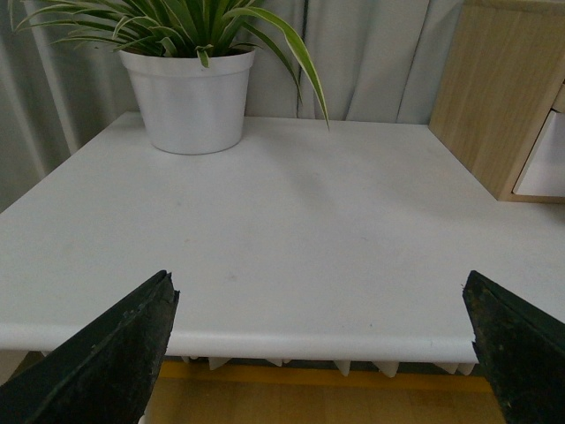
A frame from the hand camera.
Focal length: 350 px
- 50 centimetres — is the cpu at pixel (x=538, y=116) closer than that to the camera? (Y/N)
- Not in this picture.
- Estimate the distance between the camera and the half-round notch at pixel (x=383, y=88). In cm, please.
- No half-round notch in this image.
